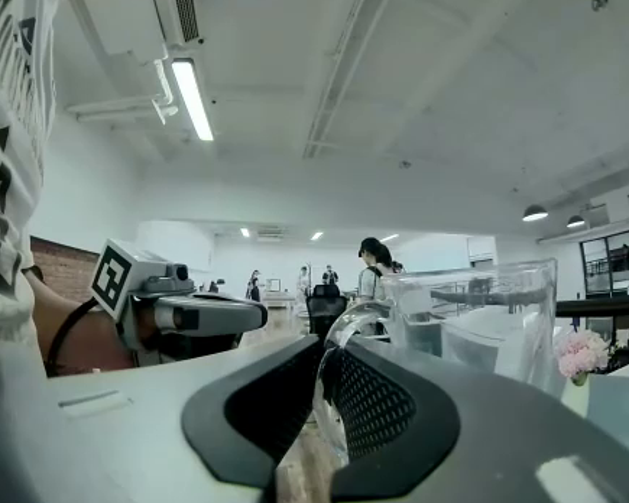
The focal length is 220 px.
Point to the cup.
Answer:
[482, 324]

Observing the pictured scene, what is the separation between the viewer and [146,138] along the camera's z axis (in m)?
2.605

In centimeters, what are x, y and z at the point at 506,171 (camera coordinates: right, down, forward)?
(430.5, -173.4, 363.6)

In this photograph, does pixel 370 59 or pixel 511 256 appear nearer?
pixel 370 59

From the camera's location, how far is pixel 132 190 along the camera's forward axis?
116.36 inches

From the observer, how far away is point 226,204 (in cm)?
348.9

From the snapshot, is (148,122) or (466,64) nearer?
(466,64)

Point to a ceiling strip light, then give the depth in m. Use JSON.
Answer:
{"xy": [193, 99], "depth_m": 1.672}

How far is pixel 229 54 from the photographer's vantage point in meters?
1.703

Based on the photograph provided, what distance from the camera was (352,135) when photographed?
321.8 cm

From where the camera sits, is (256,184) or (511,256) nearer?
(256,184)

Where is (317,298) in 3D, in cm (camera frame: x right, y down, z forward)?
(3.4, 60.6, 279.2)

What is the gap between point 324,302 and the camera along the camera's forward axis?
281.7 cm

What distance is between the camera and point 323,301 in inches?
110.68

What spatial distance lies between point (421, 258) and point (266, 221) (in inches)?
168.02

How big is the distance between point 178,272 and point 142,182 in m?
4.276

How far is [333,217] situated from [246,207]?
59.21 inches

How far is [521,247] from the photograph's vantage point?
483.2 centimetres

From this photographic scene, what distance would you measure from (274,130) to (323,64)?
1.431m
